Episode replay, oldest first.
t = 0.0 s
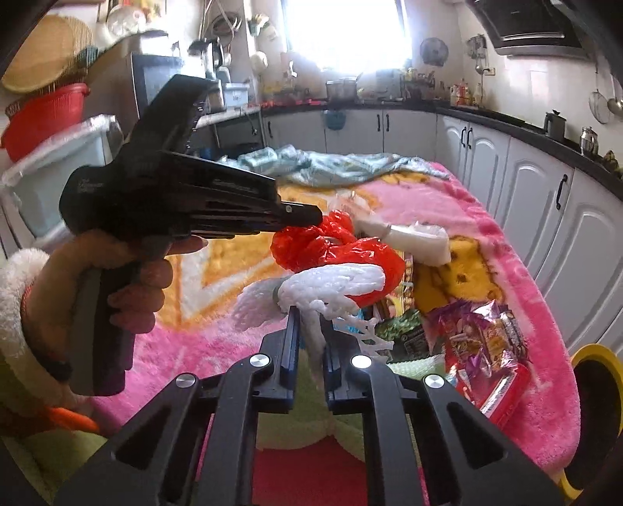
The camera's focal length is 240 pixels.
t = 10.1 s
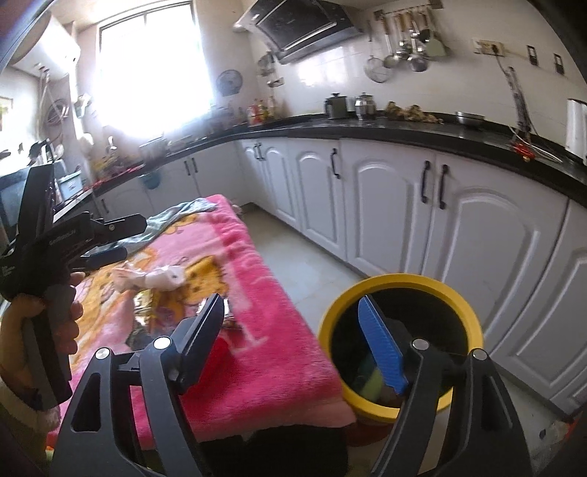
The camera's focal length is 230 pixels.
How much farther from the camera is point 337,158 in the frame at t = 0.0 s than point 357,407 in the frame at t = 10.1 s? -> 0.414 metres
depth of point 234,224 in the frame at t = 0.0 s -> 0.152 metres
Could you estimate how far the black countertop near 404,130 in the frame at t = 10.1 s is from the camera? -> 0.511 metres
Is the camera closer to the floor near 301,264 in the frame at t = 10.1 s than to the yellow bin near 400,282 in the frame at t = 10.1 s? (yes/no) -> no
